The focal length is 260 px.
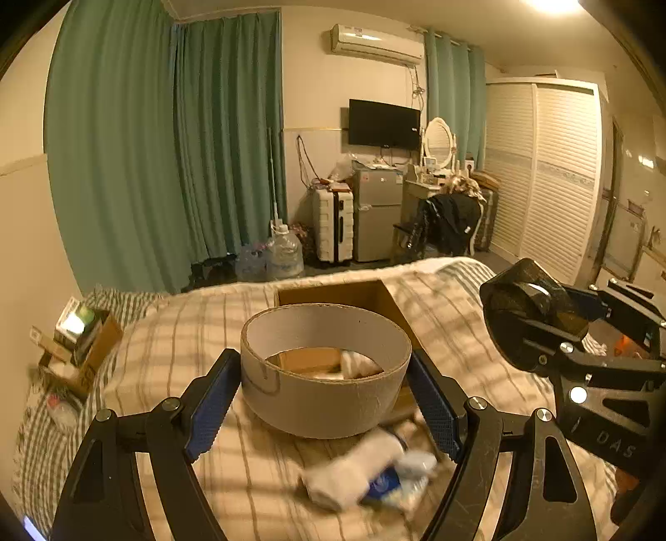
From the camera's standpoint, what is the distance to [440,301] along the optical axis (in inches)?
18.37

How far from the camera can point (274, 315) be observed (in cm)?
13.6

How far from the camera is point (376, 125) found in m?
1.95

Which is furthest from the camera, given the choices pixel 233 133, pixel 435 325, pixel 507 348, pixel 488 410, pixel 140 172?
pixel 233 133

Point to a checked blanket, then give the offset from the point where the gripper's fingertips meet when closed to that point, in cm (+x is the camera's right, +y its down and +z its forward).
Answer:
(179, 349), offset (-23.0, 6.9, 22.4)

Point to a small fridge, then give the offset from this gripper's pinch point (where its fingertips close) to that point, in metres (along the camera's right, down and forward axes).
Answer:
[376, 214], offset (0.438, -0.613, 1.889)

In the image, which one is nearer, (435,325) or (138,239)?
(435,325)

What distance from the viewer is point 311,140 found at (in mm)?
1976

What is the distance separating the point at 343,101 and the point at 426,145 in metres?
0.90

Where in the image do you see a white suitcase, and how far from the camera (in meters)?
[333, 224], 1.957 meters

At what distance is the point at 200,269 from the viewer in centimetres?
207.7

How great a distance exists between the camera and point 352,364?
0.37 metres

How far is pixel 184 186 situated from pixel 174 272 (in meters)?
0.79

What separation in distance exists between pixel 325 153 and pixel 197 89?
1.33m

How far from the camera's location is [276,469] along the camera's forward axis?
251mm

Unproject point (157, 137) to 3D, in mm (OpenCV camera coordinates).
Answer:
(-1154, -1020, 1280)

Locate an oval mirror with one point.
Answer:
(438, 141)

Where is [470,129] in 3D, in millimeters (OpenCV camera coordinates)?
(1621, -1723, 2101)

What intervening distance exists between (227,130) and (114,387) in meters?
2.19

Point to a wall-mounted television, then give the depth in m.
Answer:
(383,124), 1.951 m

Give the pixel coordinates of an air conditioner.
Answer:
(376, 45)

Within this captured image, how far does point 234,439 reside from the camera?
0.883 feet

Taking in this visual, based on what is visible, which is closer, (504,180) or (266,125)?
(266,125)
